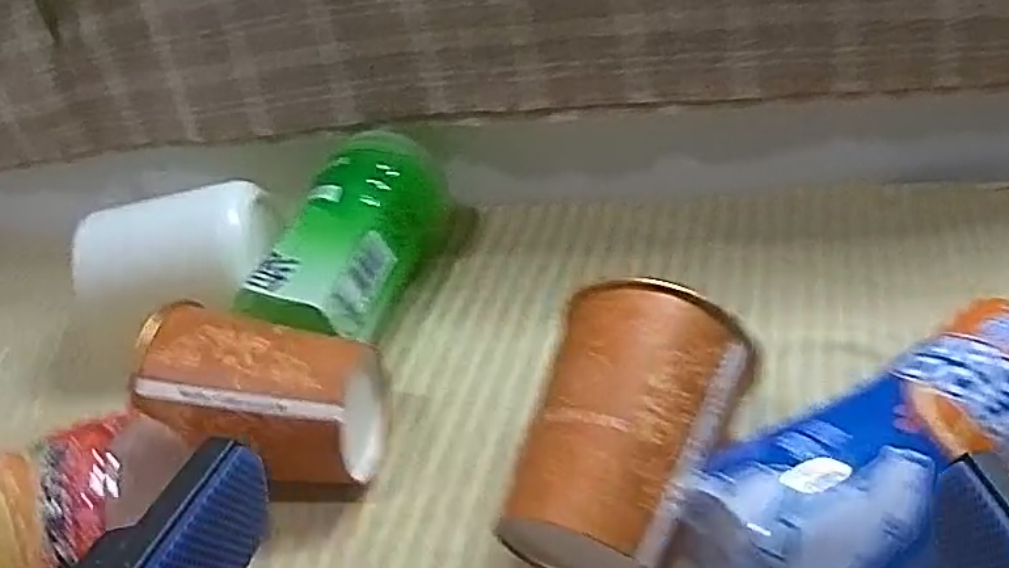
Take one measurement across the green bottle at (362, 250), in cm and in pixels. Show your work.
Actual size ≈ 5.9 cm
Endpoints: (299, 208), (410, 283)
Size in pixels = sqrt((410 - 299)^2 + (283 - 208)^2) = 134 px
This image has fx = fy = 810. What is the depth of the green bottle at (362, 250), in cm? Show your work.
Depth = focal length * actual size / size in pixels = 810 * 5.9 / 134 = 35.7 cm
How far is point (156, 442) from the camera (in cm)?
22.6
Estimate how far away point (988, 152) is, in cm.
36.3
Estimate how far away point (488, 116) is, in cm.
37.8
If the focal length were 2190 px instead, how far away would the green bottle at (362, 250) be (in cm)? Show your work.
Depth = focal length * actual size / size in pixels = 2190 * 5.9 / 134 = 96.4 cm
